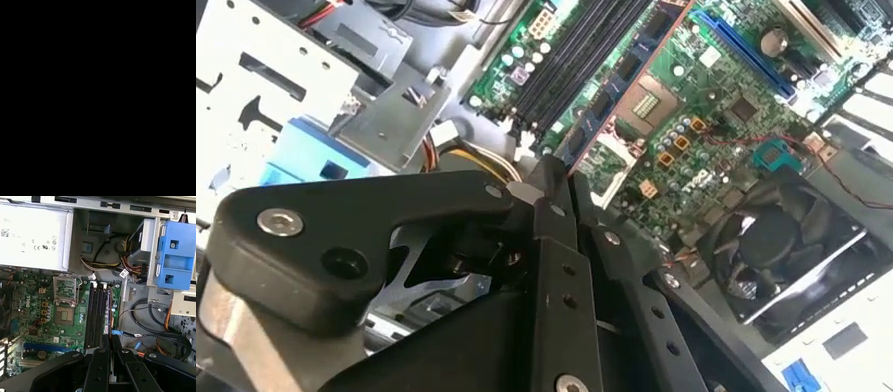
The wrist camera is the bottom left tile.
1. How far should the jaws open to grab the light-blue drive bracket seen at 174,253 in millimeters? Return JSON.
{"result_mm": 45}
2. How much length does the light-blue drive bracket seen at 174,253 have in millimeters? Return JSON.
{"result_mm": 82}
